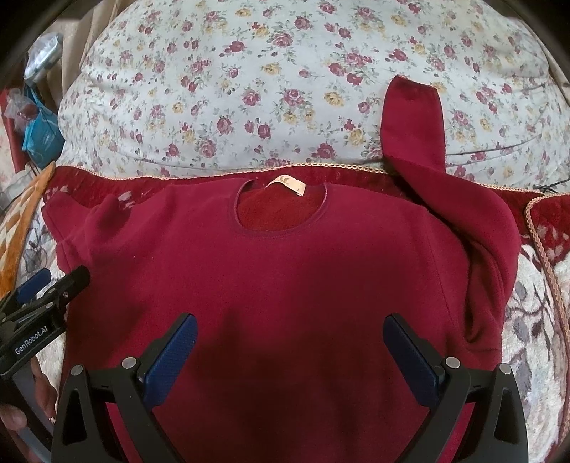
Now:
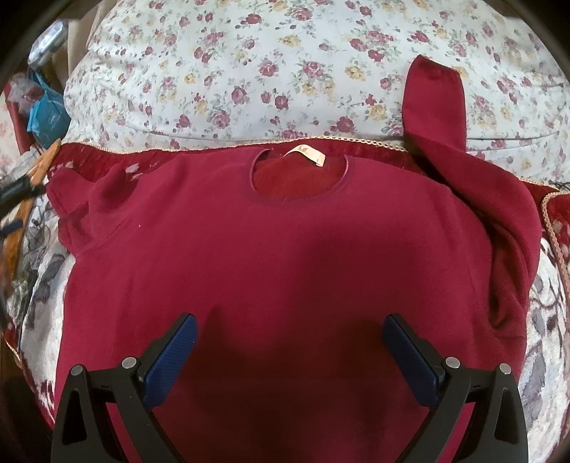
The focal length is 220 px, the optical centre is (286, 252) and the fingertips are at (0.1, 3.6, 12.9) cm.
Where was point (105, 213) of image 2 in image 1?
[101, 242]
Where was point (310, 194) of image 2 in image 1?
[290, 224]
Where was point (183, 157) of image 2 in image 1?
[173, 187]
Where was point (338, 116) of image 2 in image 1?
[319, 143]
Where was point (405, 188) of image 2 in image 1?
[381, 213]
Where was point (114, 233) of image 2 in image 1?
[111, 262]
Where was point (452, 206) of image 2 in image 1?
[429, 226]
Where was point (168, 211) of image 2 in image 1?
[161, 242]
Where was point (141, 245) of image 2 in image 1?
[137, 275]
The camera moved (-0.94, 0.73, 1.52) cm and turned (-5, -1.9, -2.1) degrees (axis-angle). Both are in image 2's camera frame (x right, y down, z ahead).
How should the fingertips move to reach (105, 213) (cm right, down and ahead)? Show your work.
Match in image 1: (101, 242)
Lens distortion: too large to triangulate
Depth ≈ 17.8 cm
Right of the camera ≈ -20.0 cm
Down from the camera ≈ -4.3 cm
Offset = (right, down, depth) - fingertips = (-20.0, -4.3, 17.8) - (0.1, 3.6, 12.9) = (-20.1, -7.9, 4.9) cm
If I closed now, would that point be between the fingertips? no
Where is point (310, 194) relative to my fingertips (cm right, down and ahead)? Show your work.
Match in image 1: (290, 224)
Lens distortion: too large to triangulate
Depth ≈ 18.7 cm
Right of the camera ≈ 2.1 cm
Down from the camera ≈ -5.1 cm
Offset = (right, down, depth) - fingertips = (2.1, -5.1, 18.7) - (0.1, 3.6, 12.9) = (2.0, -8.7, 5.8) cm
If I closed now, would that point be between the fingertips? no
